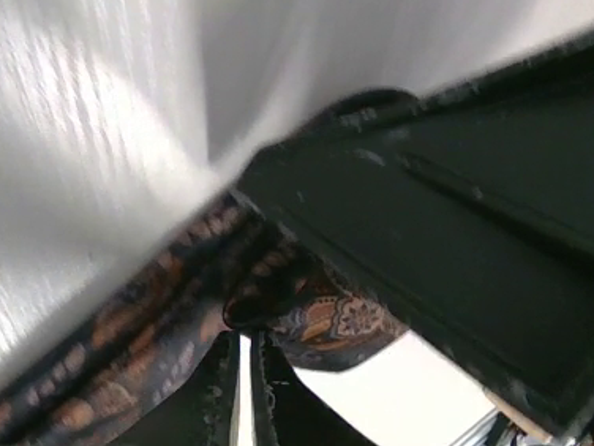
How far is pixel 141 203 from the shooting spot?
0.126 meters

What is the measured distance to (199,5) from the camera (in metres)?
0.111

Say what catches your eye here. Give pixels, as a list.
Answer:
- tie (119,361)

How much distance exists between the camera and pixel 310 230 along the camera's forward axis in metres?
0.114

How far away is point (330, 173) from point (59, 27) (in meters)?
0.053

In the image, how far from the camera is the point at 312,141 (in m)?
0.125

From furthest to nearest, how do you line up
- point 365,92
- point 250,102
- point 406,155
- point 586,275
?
point 365,92 > point 250,102 > point 406,155 > point 586,275

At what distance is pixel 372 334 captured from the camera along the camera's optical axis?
174 mm

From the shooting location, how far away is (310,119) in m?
0.149

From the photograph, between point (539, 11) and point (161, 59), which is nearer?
point (161, 59)

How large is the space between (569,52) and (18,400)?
12.1cm

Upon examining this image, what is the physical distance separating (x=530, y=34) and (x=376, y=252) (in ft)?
0.411

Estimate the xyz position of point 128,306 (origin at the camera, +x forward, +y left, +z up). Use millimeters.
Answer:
(133, 37, -18)

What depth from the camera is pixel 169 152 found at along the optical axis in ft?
0.408

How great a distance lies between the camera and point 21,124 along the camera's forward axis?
0.326 feet

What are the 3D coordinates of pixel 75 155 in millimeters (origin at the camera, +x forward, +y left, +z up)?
(110, 40, 12)

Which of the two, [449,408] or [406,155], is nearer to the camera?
[406,155]

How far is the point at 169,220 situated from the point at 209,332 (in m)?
0.028
